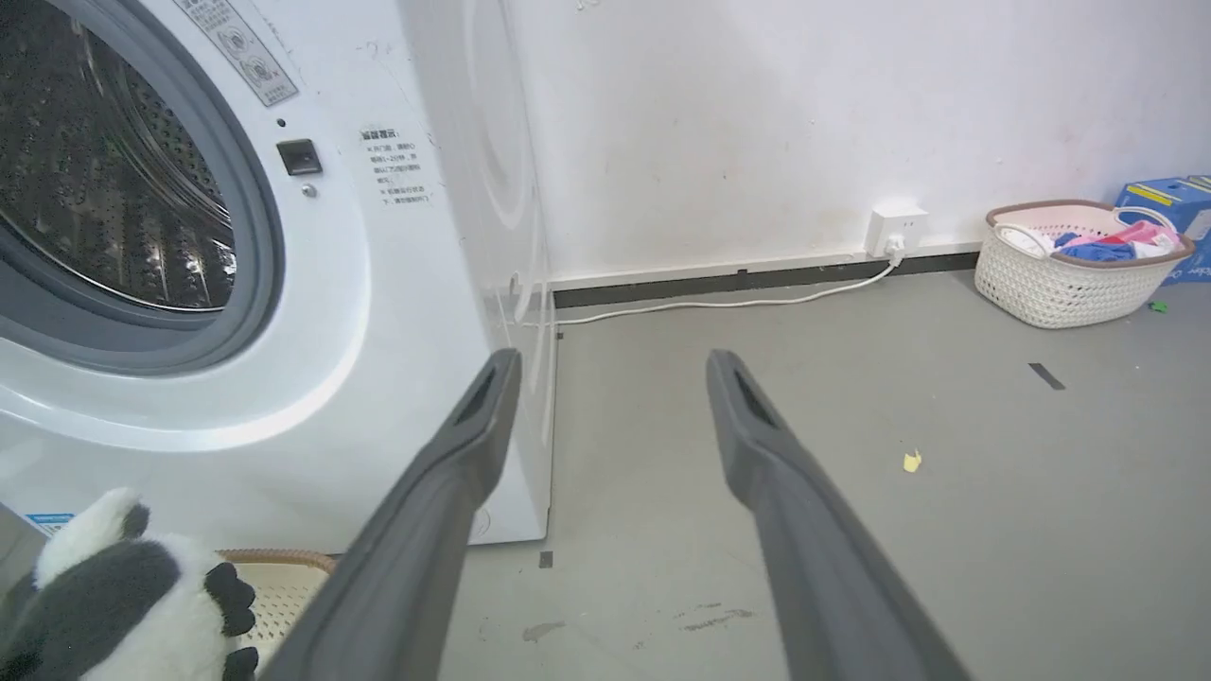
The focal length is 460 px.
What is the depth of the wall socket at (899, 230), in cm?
88.7
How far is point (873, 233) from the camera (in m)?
0.906
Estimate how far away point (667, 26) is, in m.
0.705
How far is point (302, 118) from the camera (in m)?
0.285
